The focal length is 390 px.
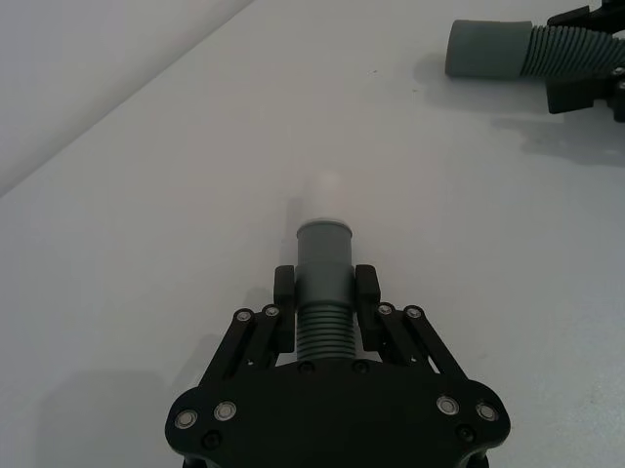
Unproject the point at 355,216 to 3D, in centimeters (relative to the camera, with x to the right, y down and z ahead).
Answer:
(2.1, -0.9, 18.2)

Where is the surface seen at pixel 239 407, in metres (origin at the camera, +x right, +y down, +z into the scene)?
(-0.019, 0.045, 0.101)

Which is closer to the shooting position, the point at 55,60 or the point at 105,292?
the point at 105,292

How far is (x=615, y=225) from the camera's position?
0.175 m

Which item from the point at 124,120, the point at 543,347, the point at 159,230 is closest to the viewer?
the point at 543,347

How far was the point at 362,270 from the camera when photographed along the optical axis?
0.511 ft

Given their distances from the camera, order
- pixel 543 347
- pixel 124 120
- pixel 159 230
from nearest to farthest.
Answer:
pixel 543 347, pixel 159 230, pixel 124 120

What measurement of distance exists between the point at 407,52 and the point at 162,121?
0.500 ft

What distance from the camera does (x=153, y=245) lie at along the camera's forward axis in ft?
0.586

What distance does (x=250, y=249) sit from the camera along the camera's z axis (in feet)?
0.578

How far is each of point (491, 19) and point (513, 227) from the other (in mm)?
158

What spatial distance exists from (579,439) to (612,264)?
7.6 centimetres

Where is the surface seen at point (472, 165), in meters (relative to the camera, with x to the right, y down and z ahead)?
(0.081, -0.036, 0.194)

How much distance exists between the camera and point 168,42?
260 mm

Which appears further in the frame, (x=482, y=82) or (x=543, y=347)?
(x=482, y=82)

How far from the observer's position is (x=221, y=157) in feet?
0.662

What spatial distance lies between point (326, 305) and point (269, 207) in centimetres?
6.1

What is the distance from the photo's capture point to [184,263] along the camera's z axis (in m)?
0.174

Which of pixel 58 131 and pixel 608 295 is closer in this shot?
pixel 608 295

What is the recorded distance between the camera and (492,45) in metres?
0.209

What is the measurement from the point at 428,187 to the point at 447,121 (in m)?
0.046

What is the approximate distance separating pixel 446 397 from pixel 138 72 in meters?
0.261

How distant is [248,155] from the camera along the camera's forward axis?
0.202 meters
